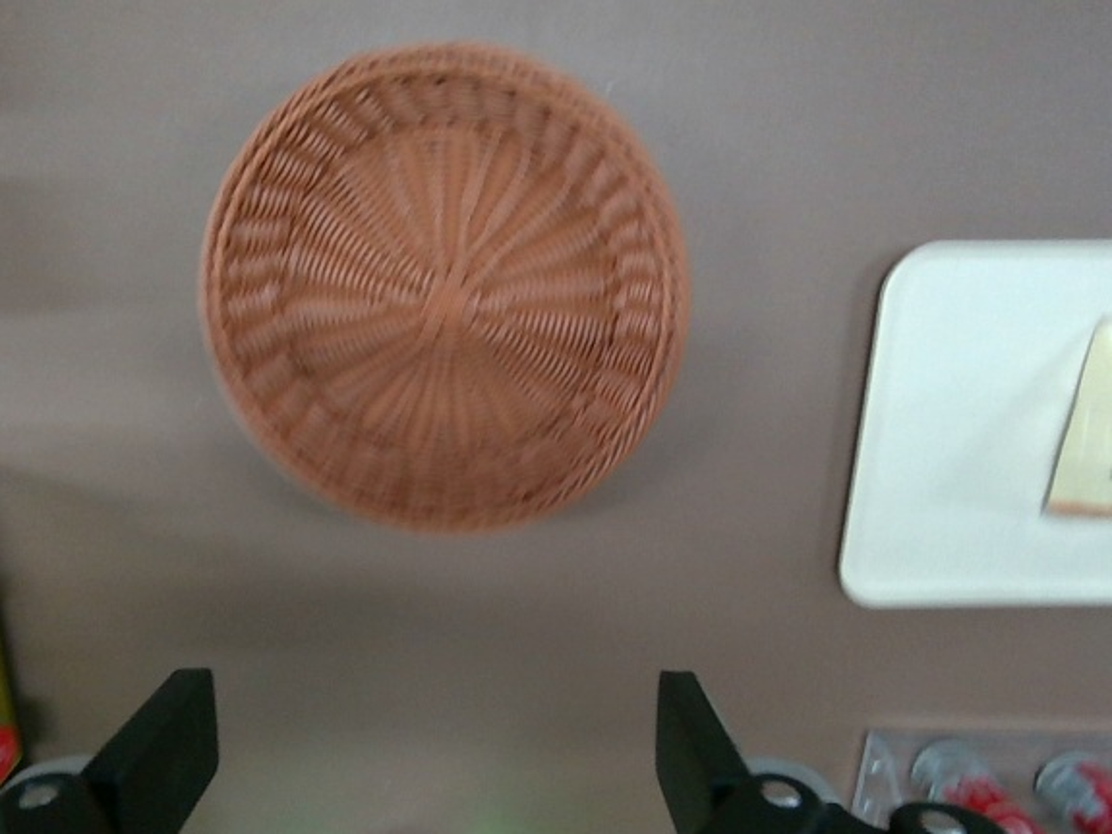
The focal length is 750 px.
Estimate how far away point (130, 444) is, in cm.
53.7
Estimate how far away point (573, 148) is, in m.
0.44
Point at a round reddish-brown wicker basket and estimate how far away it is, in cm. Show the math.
Location: (447, 285)
Edges: (202, 287), (687, 287)
Apparent span = 687 - 202 = 485 px
True span: about 28.9 cm
Depth = focal length * true span / apparent span = 750 * 28.9 / 485 = 44.7 cm
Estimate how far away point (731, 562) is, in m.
0.57
